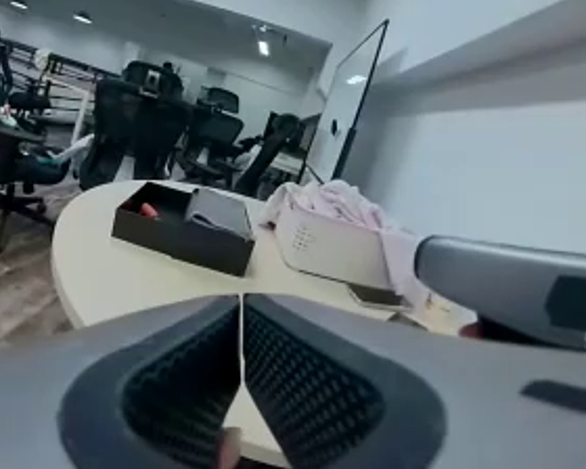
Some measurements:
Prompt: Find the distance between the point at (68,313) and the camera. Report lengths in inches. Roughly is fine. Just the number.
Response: 14

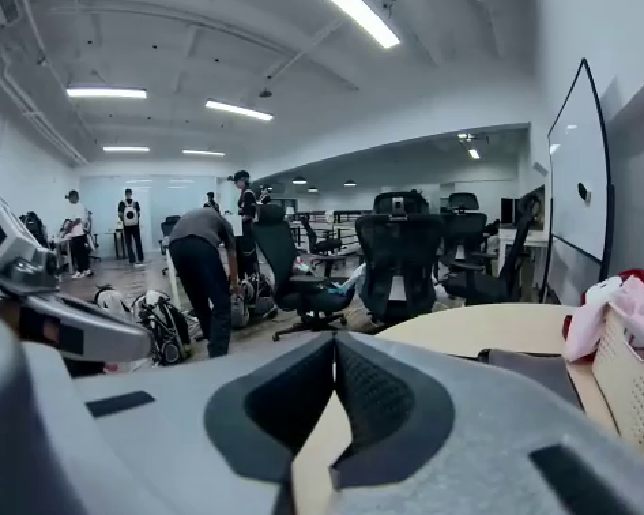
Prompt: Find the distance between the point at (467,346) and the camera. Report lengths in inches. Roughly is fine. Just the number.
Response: 15

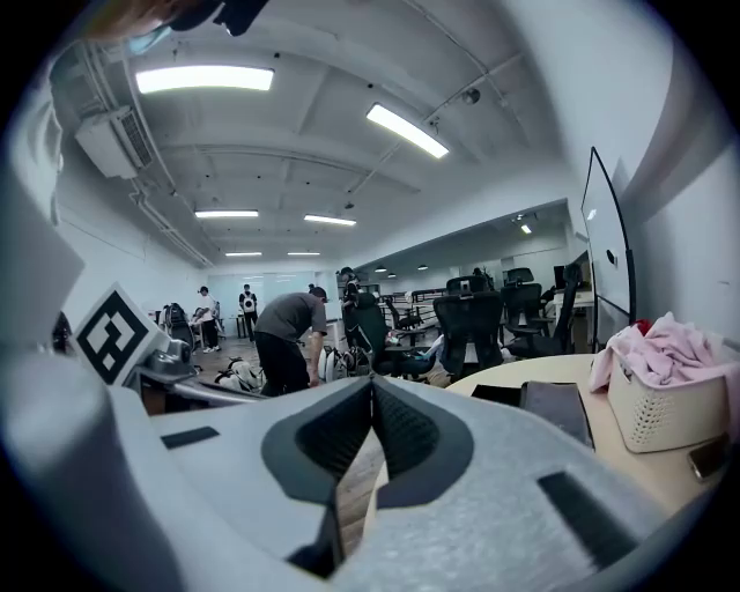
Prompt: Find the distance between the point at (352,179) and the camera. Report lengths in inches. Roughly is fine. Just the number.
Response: 136

